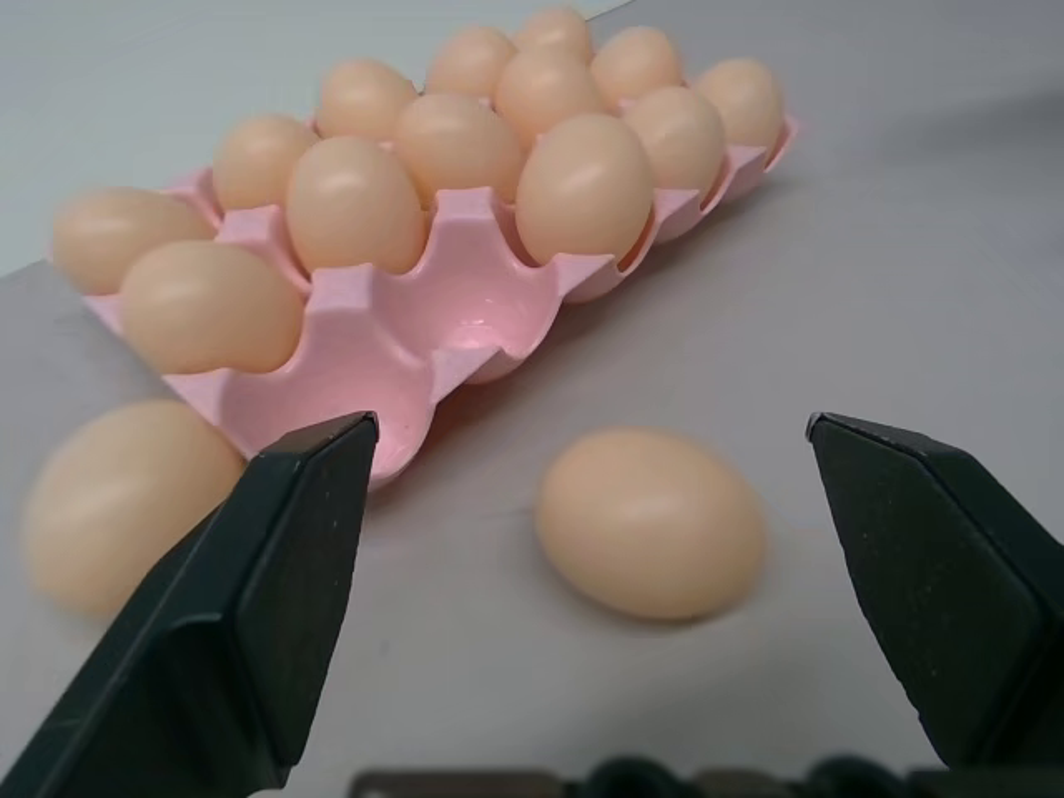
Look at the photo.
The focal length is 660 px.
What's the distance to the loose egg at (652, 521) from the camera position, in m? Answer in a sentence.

The camera sees the loose egg at (652, 521) at a depth of 0.125 m.

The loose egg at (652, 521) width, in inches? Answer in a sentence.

The span of the loose egg at (652, 521) from edge to edge is 1.9 in.

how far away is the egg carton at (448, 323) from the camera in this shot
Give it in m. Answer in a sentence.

From the viewpoint of this photo, the egg carton at (448, 323) is 0.185 m away.

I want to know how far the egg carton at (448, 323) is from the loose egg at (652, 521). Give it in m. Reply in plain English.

Straight-line distance, the egg carton at (448, 323) to the loose egg at (652, 521): 0.088 m.

